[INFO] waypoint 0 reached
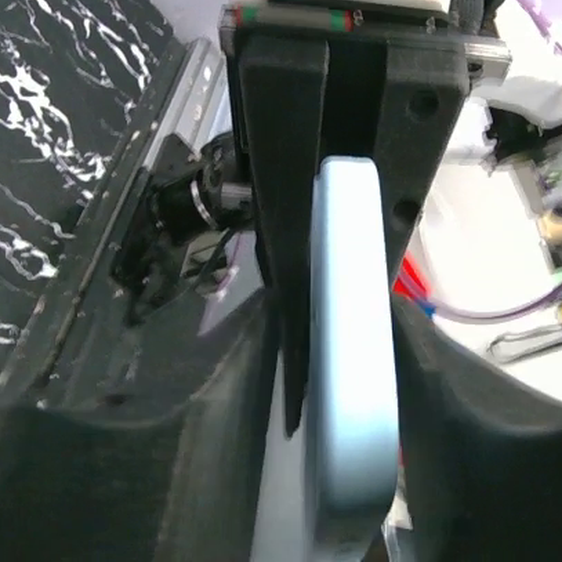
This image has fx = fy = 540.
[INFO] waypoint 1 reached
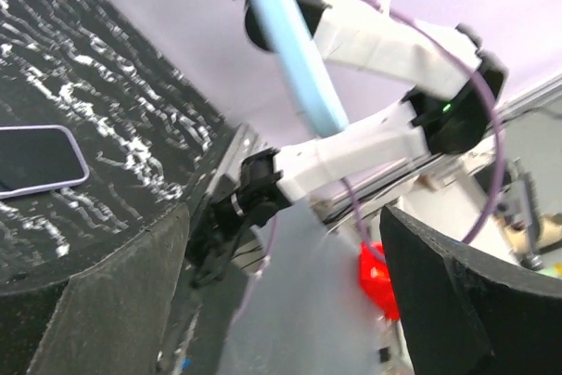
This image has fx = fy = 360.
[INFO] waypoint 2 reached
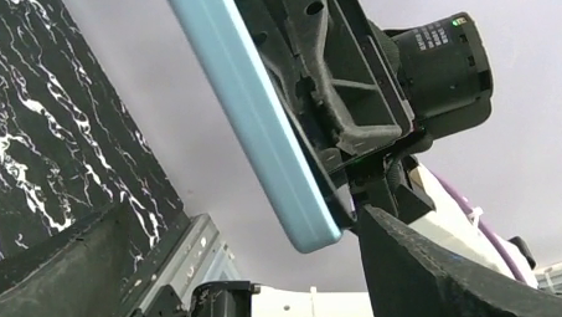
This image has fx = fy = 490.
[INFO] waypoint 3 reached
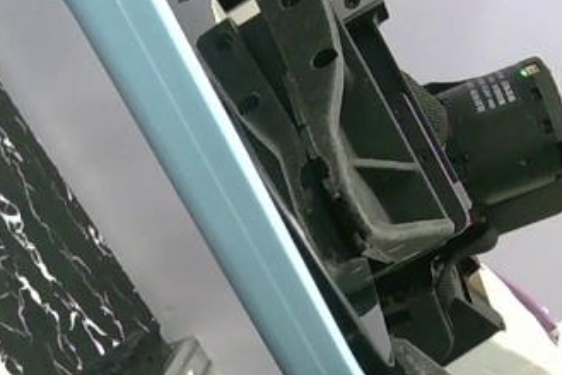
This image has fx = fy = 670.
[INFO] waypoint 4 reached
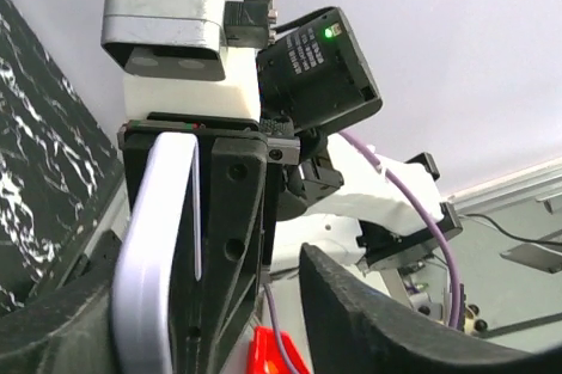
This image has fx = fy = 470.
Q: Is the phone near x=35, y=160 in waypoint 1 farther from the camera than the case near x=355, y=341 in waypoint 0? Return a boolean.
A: True
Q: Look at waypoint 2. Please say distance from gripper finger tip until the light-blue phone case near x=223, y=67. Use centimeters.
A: 6.1 centimetres
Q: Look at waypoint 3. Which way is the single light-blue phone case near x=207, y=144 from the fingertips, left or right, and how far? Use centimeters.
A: 0.8 centimetres left
